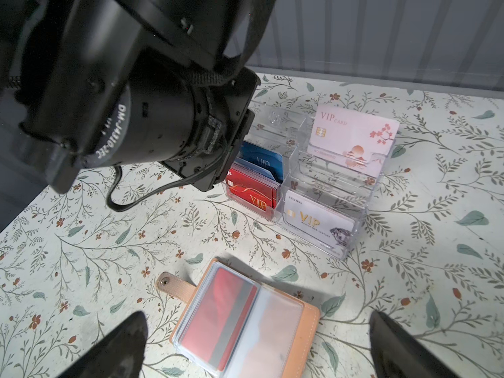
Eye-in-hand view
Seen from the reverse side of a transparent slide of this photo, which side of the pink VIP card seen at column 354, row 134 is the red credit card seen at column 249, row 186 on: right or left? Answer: Right.
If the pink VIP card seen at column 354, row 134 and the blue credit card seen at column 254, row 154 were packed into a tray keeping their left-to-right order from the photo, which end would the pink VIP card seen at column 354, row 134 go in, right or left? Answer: Right.
